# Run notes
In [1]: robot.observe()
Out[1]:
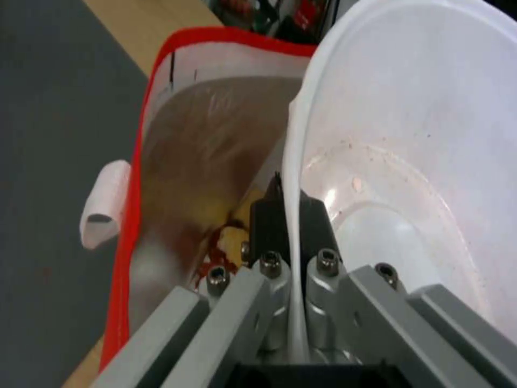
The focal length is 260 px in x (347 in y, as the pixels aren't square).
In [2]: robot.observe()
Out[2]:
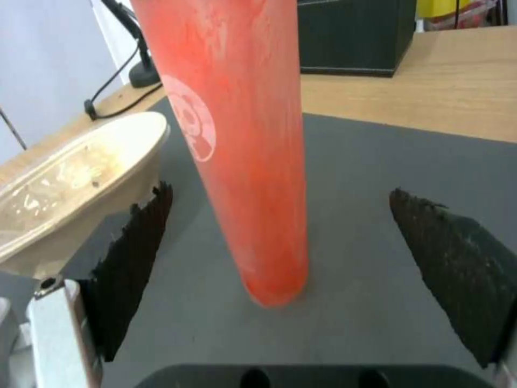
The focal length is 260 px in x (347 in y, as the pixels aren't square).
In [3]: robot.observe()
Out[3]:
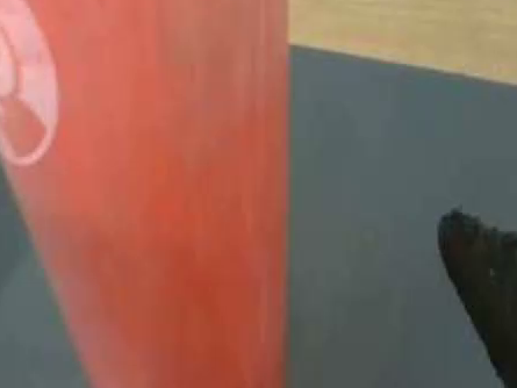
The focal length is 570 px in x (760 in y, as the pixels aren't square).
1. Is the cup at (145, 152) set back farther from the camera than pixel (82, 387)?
no
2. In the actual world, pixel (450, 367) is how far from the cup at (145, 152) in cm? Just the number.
15.7
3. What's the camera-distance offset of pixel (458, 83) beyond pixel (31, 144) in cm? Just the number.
23.2
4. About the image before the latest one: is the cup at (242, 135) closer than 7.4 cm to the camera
no
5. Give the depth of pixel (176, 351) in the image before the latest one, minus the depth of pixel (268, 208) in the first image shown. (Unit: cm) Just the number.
8.8
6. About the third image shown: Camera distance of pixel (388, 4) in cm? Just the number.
40.1
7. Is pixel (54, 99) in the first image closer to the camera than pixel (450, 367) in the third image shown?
no
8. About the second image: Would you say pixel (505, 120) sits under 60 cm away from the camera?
yes
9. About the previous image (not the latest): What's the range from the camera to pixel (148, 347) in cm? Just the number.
22.1
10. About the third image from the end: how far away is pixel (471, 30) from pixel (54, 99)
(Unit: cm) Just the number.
51.4
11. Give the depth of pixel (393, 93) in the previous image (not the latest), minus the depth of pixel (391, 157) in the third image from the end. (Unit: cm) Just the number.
16.6
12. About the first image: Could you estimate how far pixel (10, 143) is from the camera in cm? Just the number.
35.1
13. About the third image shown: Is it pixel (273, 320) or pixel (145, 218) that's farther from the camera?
pixel (273, 320)
